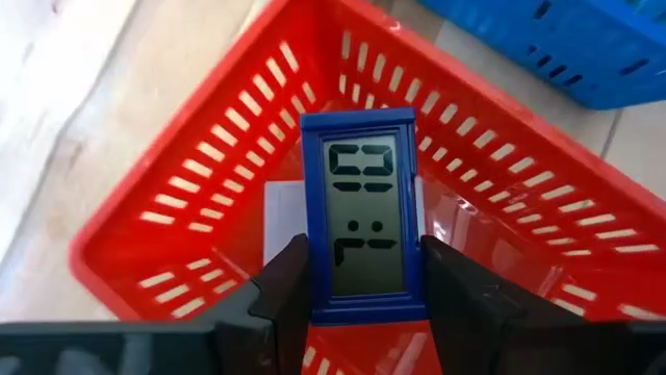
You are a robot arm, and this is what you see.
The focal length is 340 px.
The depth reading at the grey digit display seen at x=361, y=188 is 0.099 m.
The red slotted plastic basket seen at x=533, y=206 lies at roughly 0.121 m from the camera.
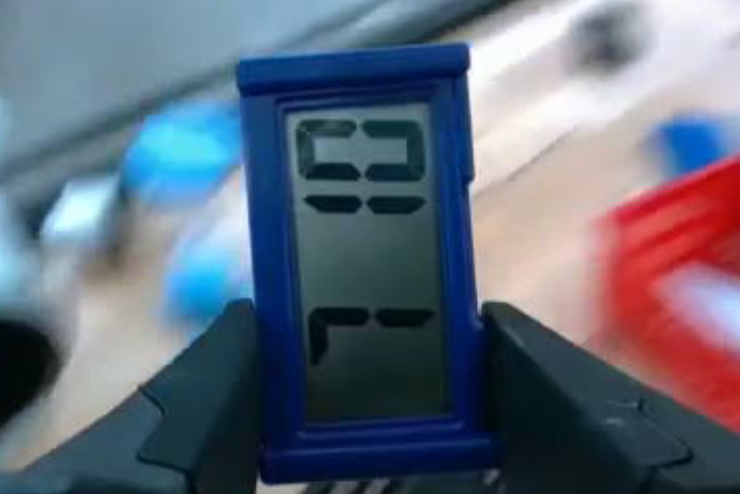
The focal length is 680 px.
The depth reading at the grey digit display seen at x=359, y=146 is 0.097 m.
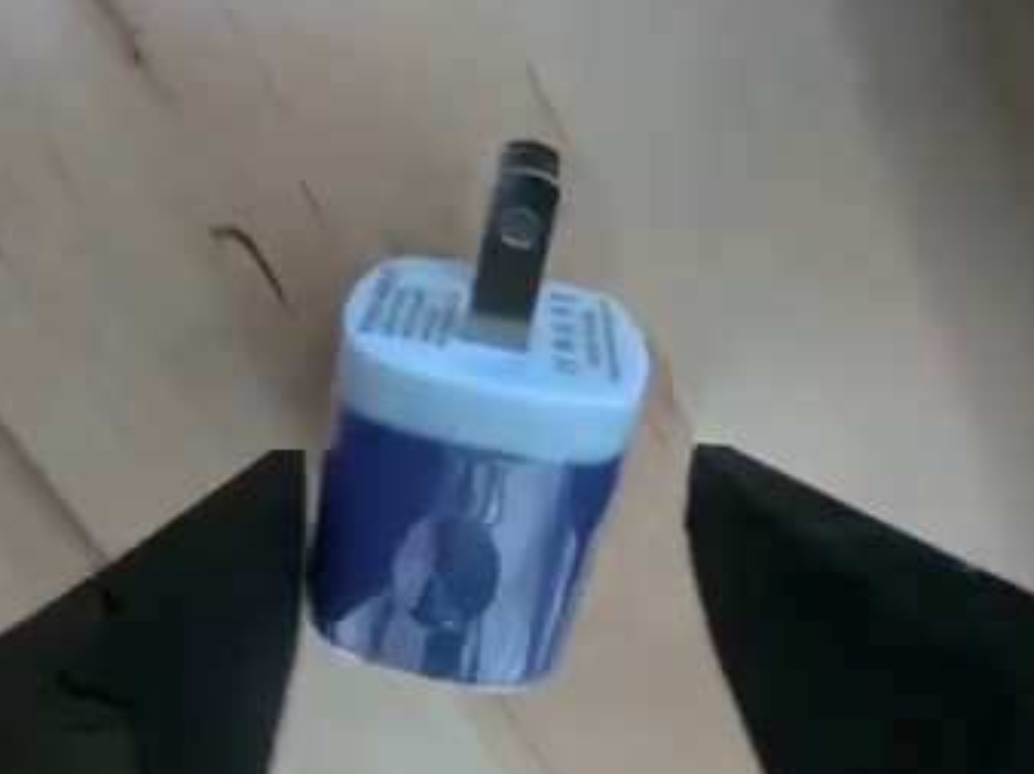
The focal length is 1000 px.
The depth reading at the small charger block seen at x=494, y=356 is 0.091 m.
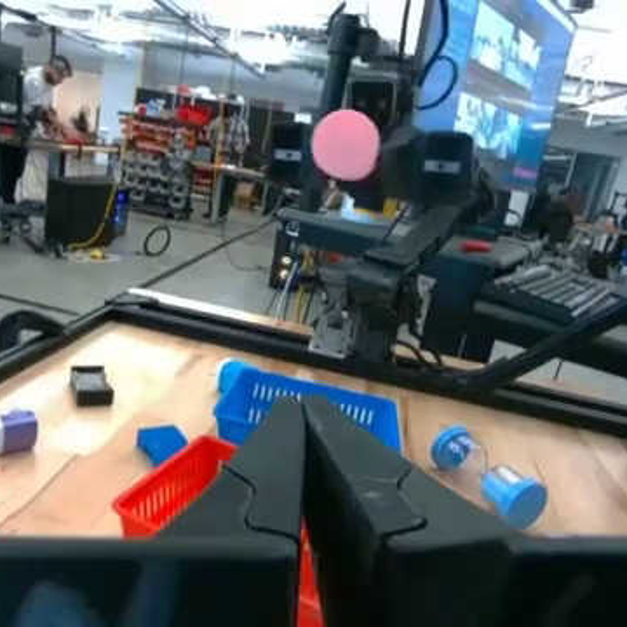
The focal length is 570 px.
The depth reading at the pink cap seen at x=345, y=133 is 0.517 m.
